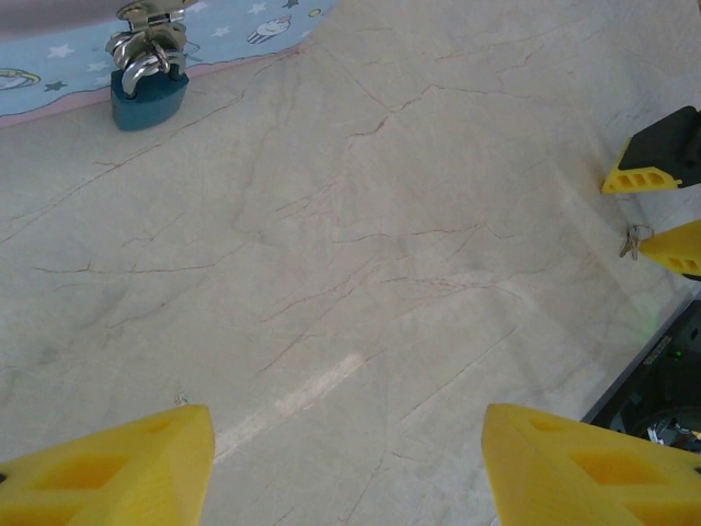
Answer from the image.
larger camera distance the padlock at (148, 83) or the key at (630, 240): The key
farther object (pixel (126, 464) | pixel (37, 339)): Pixel (37, 339)
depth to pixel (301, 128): 0.199 m
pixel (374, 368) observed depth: 0.215 m
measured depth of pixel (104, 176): 0.157 m
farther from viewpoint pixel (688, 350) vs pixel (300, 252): Pixel (688, 350)
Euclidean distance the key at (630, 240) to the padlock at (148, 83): 0.365 m
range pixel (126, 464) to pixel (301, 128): 0.163 m
